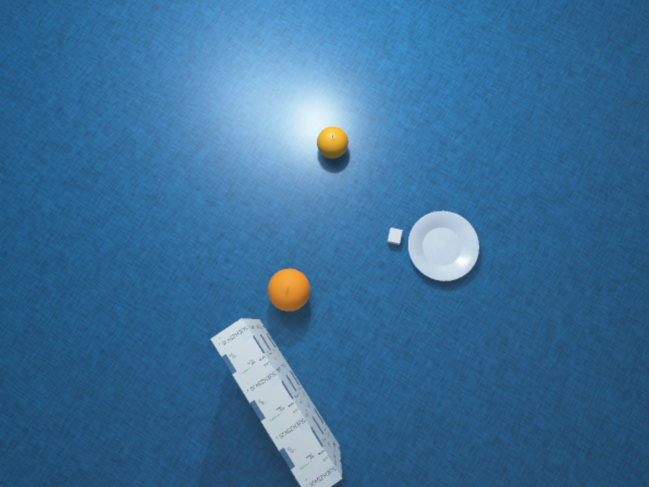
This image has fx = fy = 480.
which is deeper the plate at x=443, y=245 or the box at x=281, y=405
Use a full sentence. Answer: Between the plate at x=443, y=245 and the box at x=281, y=405, the greater distance from the camera belongs to the plate.
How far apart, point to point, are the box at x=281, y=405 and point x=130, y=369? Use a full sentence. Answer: The straight-line distance between the box at x=281, y=405 and point x=130, y=369 is 0.376 metres.
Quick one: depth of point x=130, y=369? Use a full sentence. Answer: From the lens, point x=130, y=369 is about 0.940 metres away.
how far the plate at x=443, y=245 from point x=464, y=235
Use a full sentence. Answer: The real-world distance between the plate at x=443, y=245 and point x=464, y=235 is approximately 0.046 metres.
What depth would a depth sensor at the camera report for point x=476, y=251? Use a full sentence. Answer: Point x=476, y=251 lies at roughly 0.956 metres from the camera.
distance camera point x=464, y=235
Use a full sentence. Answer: Point x=464, y=235 is at a depth of 0.968 metres.
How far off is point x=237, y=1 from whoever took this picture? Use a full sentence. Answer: The range from the camera to point x=237, y=1 is 1.070 metres.
